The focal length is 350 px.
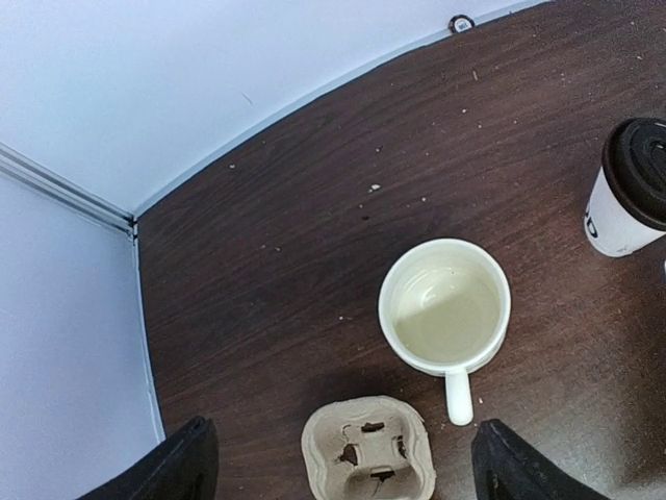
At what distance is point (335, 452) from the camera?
0.28m

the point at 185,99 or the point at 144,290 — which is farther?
the point at 144,290

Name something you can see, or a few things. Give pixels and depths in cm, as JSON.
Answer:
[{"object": "cardboard cup carrier", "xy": [366, 450], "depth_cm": 28.5}]

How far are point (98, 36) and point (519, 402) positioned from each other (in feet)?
1.88

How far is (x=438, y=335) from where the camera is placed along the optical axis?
0.29 meters

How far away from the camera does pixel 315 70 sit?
0.44 metres

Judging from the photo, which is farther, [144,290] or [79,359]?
[144,290]

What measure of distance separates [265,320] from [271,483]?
0.579ft

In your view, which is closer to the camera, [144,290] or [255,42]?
[255,42]

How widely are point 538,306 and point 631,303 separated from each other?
94 mm

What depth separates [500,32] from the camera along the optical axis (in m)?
0.38

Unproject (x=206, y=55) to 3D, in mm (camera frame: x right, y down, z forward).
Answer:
(-169, -255, 363)

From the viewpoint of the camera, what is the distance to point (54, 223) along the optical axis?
398mm

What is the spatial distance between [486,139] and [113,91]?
1.492 feet

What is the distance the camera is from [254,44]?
1.227 feet

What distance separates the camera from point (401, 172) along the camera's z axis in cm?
36.3

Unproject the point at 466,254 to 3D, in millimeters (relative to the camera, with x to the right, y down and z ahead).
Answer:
(88, -4, 237)

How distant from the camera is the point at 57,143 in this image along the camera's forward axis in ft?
1.19
